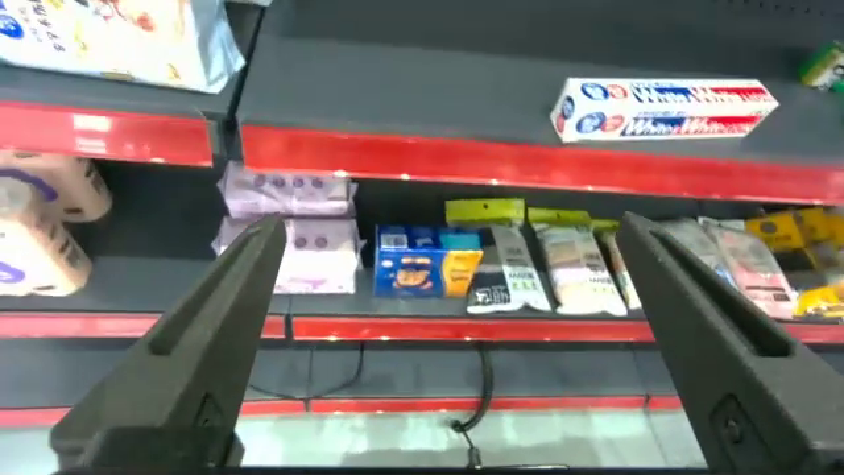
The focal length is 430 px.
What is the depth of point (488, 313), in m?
0.730
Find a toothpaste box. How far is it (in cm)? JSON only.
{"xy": [608, 110], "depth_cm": 38.0}
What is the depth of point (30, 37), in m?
0.320
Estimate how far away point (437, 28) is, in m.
0.475
